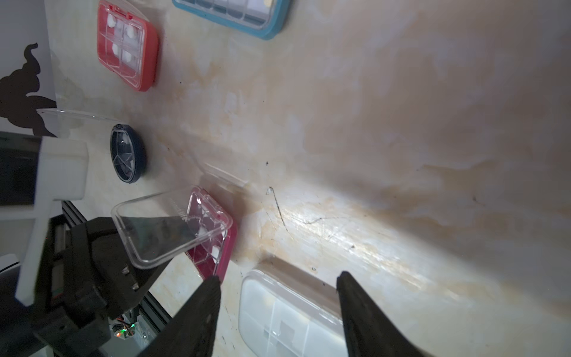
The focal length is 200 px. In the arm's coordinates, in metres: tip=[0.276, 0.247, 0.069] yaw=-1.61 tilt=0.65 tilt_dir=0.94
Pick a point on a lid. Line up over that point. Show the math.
Lid: pixel (284, 325)
Where the gripper would land: (325, 240)
Error right in the image ≈ -0.024 m
Error up in the image ≈ -0.062 m
Image right, in the arm's axes = (cos(yaw), sin(yaw)) = (cos(-1.61), sin(-1.61)) = (-0.039, -0.999)
Image up, in the arm's axes = (-sin(yaw), cos(yaw)) = (0.999, -0.039)
Move = error right × image right + error up × image up = -0.024 × (-0.039, -0.999) + (-0.062) × (0.999, -0.039) = (-0.061, 0.026) m
Target = tip + move = (0.276, 0.247) + (-0.061, 0.026) = (0.215, 0.273) m
Length of the move = √((-0.061)² + 0.026²) = 0.066 m
Lined up to begin with (within 0.02 m)? 0.066 ≥ 0.02, so no
